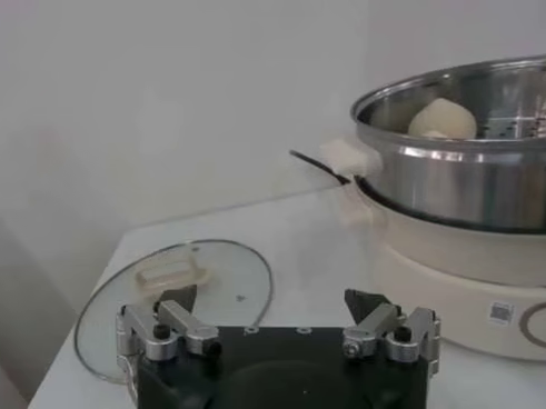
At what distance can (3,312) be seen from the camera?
2.610 feet

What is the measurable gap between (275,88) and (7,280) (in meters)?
0.700

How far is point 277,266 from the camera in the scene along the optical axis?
53.7 centimetres

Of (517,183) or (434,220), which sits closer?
(517,183)

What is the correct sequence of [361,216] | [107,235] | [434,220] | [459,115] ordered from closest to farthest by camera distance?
[434,220]
[361,216]
[459,115]
[107,235]

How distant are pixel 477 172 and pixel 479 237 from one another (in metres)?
0.054

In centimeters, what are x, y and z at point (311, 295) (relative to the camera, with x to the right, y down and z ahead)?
(4.9, 11.6, 47.2)

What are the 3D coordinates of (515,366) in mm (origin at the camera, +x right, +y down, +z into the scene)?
(220, 147, 341)

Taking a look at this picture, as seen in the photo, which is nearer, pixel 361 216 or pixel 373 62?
pixel 361 216

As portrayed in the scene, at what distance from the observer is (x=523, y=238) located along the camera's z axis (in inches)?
10.98

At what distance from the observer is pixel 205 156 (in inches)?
26.68

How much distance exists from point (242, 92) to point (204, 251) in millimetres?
280

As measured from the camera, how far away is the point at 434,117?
0.432m

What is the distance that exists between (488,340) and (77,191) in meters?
0.686

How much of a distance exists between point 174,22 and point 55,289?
0.613 metres

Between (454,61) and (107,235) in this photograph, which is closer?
(454,61)

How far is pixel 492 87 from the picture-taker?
1.529ft

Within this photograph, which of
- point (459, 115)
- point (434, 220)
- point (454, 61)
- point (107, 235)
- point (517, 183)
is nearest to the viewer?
point (517, 183)

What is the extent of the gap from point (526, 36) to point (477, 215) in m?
0.520

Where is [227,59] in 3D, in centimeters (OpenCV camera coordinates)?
(-7.7, -24.1, 60.6)

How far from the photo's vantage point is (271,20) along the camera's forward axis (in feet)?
1.924

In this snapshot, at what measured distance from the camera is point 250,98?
63.8cm

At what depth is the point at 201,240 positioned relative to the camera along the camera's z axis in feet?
2.060
